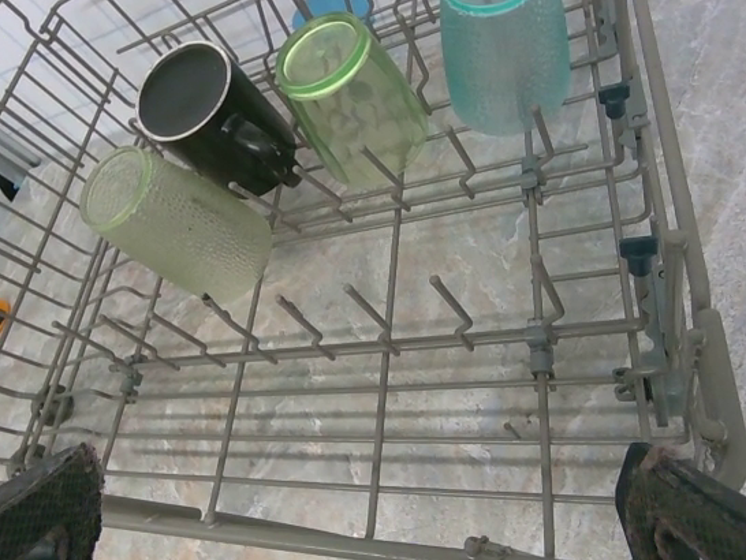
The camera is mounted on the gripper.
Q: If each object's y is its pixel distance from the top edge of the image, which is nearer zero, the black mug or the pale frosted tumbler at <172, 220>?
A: The black mug
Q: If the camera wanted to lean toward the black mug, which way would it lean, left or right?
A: Left
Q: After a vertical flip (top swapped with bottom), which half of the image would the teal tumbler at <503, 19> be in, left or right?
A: Right
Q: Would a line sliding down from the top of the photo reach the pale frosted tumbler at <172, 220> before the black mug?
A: No
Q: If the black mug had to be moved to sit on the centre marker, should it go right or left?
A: Right
